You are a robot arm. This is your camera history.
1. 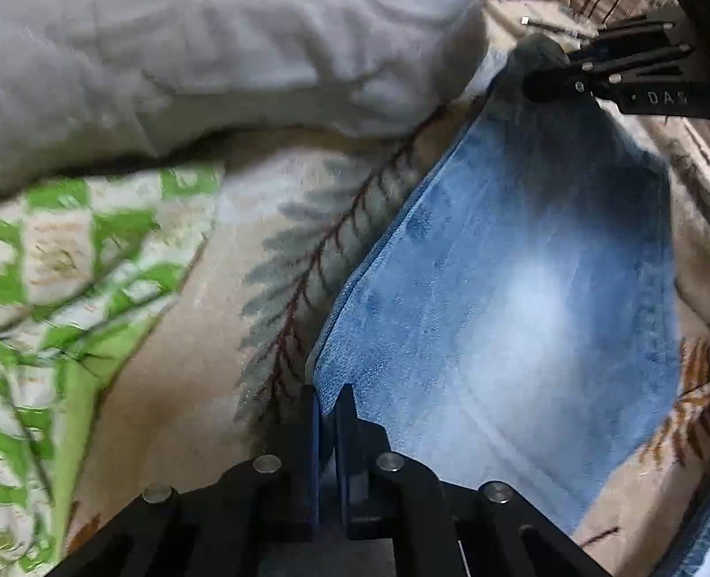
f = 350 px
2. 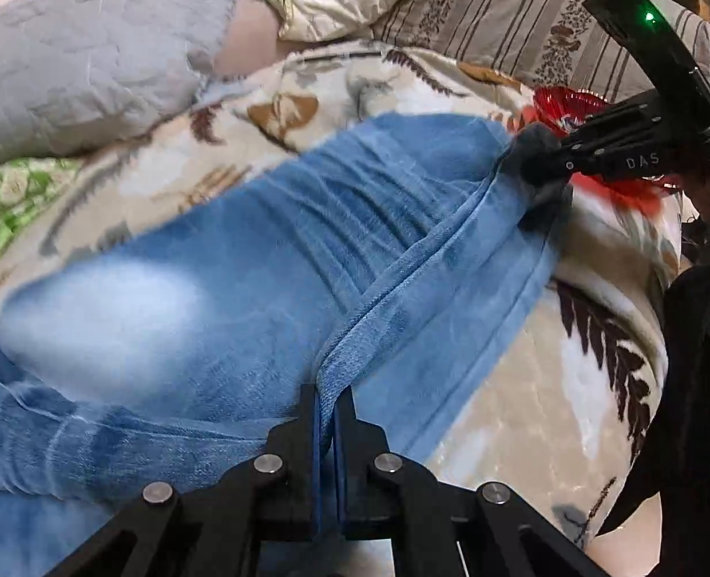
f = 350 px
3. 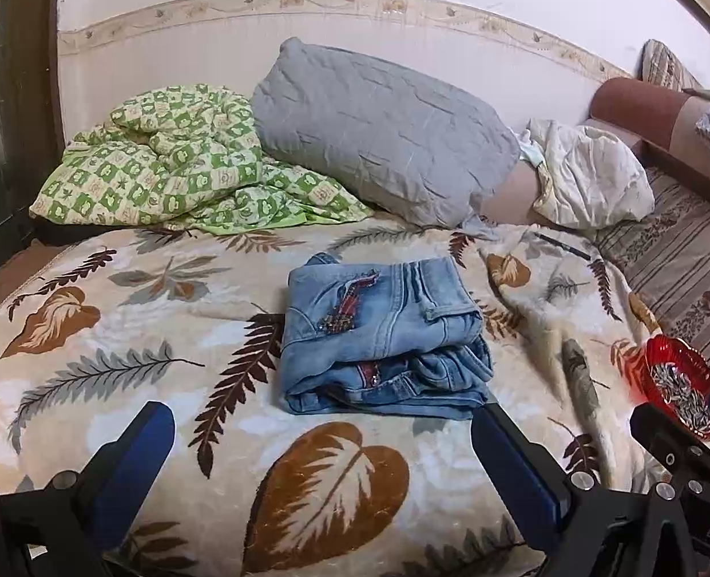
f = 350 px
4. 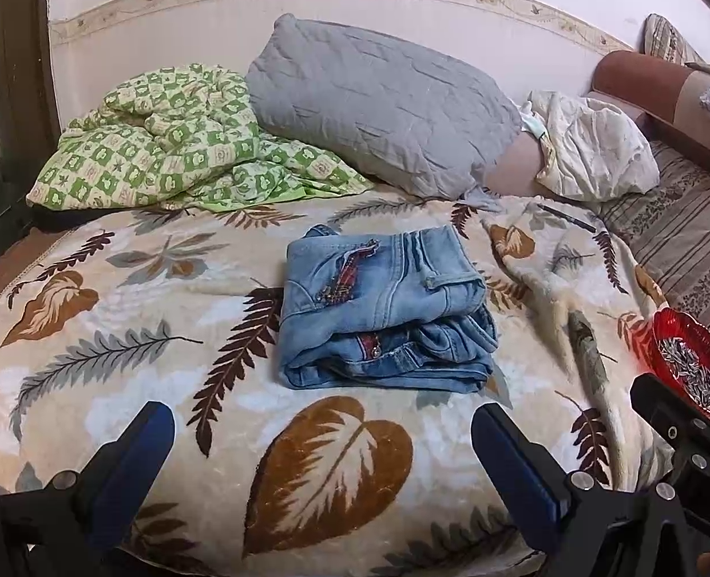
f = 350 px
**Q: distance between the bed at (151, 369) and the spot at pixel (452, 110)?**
68.8 cm

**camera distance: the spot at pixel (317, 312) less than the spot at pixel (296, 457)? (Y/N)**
N

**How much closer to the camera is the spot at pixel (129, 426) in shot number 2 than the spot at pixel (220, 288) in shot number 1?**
5.8 cm

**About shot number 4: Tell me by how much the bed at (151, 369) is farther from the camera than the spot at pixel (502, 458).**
20.1 cm

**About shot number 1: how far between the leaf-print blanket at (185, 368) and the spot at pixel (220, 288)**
4.5 cm

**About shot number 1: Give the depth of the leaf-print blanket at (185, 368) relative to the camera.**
15.4 cm

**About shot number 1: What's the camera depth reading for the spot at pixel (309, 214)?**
18.8 cm

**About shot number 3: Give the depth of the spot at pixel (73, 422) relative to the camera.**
23.2 cm

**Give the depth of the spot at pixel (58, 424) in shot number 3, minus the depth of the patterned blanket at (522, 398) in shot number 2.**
6.9 cm

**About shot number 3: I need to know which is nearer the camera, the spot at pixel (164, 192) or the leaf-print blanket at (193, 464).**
the leaf-print blanket at (193, 464)

